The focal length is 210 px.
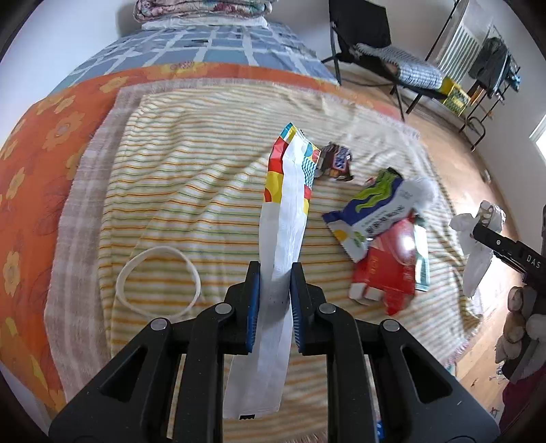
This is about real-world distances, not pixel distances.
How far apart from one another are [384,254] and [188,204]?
196 mm

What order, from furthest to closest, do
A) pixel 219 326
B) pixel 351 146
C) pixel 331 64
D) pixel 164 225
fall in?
pixel 331 64 → pixel 351 146 → pixel 164 225 → pixel 219 326

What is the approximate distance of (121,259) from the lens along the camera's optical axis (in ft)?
0.474

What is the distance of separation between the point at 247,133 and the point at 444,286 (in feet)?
1.156

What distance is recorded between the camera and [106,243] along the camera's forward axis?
0.476 feet

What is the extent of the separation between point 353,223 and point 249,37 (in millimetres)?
852

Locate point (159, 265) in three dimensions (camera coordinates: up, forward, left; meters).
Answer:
(-0.042, 0.153, 0.095)

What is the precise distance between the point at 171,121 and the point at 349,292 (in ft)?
0.942

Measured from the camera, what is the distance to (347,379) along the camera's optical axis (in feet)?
0.137

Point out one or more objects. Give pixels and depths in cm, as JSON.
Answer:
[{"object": "long white wrapper", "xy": [285, 218], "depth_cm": 12.4}, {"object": "flattened red carton", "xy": [386, 269], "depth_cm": 18.2}, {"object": "striped blanket", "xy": [191, 191], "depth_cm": 19.0}, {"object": "blue-and-green snack packet", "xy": [372, 211], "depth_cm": 18.8}, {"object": "brown candy wrapper", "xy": [336, 164], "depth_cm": 23.3}]

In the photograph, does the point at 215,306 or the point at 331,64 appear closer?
the point at 215,306

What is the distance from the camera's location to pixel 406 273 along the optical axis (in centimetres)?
18.7

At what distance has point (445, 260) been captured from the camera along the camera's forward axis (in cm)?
24.2

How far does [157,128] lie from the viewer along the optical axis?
22.1 centimetres

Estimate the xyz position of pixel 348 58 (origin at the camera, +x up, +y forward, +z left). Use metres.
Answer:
(0.763, 0.767, -0.365)

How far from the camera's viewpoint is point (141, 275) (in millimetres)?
144

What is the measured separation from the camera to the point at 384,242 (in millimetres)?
196

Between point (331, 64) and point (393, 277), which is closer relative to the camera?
point (393, 277)
